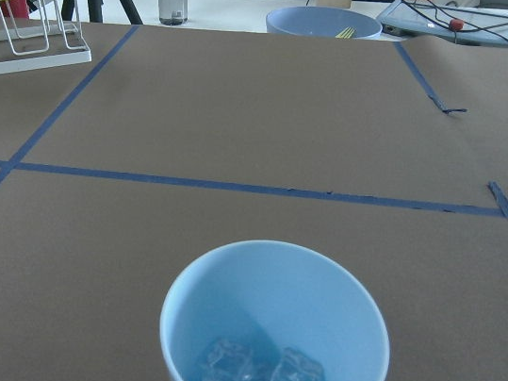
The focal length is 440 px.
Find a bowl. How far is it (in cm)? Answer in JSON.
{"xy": [316, 22], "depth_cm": 83.6}
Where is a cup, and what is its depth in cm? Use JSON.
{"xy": [268, 295], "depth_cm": 19.6}
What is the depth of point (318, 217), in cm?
32.5
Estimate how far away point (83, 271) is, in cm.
27.8
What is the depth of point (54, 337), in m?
0.239
